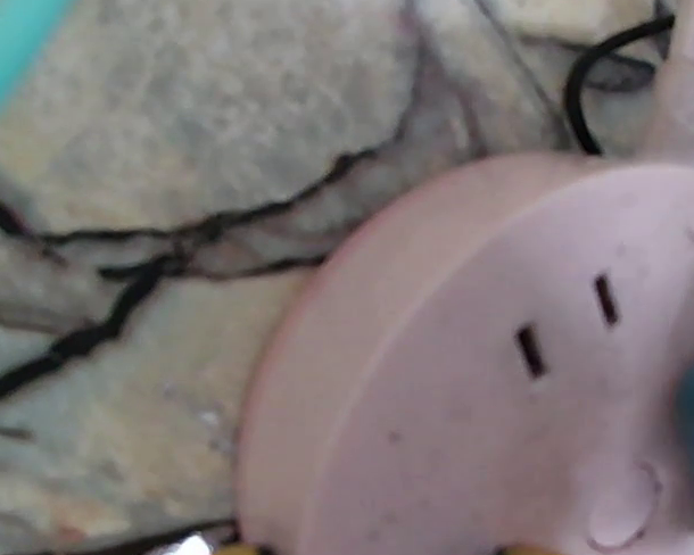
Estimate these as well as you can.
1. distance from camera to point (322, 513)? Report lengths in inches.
3.2 in.
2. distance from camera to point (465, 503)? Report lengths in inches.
3.5 in.
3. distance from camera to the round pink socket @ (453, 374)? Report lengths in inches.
3.3 in.
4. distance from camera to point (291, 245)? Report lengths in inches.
4.2 in.
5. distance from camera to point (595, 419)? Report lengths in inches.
3.8 in.
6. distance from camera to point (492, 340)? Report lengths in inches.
3.4 in.
